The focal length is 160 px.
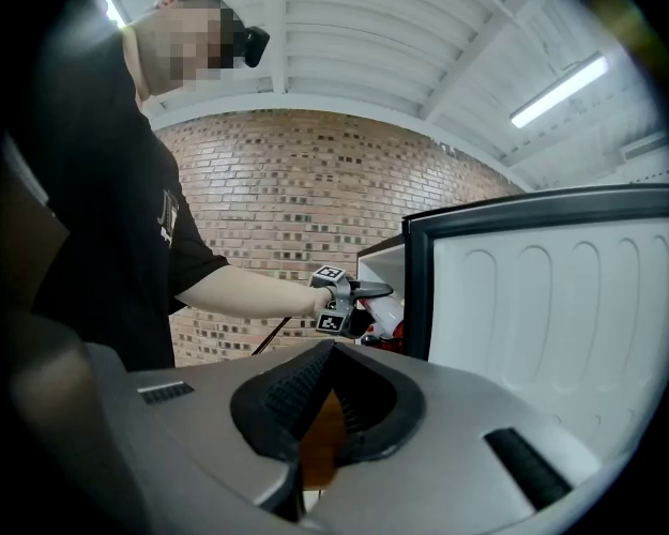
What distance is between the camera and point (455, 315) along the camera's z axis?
155mm

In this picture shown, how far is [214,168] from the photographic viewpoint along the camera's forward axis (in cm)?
89.9

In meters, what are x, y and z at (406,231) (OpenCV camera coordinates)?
(0.099, -0.049, 0.207)

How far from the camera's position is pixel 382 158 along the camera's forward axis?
3.568ft

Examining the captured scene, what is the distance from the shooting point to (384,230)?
108.6cm

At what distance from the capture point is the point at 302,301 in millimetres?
338

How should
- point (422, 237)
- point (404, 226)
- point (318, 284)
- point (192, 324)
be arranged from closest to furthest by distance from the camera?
point (422, 237)
point (404, 226)
point (318, 284)
point (192, 324)

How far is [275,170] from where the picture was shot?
97.2 cm

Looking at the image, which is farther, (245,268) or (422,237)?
(245,268)

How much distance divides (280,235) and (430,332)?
3.199ft

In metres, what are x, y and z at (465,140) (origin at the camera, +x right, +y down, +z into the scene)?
(1.562, -1.493, 1.265)

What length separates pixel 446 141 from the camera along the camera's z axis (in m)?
1.20

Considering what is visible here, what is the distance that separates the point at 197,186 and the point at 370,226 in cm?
129.9

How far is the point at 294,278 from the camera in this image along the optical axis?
1000 mm

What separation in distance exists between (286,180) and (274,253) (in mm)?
504

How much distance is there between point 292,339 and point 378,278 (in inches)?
28.27

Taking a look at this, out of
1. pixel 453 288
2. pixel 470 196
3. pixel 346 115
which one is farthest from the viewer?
pixel 470 196

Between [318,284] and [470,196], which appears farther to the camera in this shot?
[470,196]

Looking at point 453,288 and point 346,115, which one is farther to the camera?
point 346,115

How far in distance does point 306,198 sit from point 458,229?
1006 mm

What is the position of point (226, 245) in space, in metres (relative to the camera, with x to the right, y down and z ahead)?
(-0.704, -0.136, 0.931)

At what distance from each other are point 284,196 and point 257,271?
1.706 feet

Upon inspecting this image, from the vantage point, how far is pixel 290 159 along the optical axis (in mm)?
985
